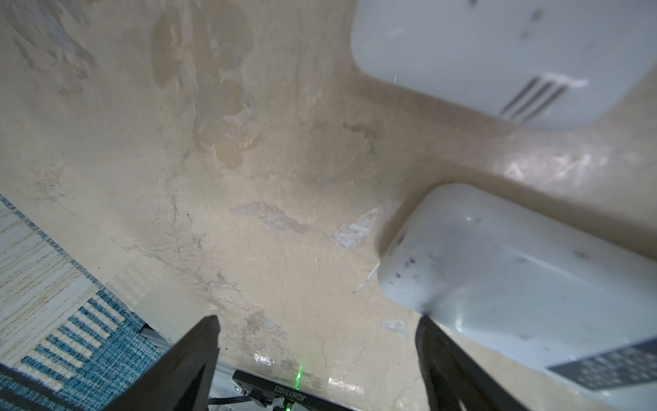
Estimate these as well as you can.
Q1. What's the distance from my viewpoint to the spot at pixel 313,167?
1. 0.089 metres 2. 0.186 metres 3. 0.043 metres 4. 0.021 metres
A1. 1

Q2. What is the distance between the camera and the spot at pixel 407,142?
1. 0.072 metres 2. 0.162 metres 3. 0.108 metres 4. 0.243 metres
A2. 1

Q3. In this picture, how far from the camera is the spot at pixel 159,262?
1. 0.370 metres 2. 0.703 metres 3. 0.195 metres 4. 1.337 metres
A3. 3

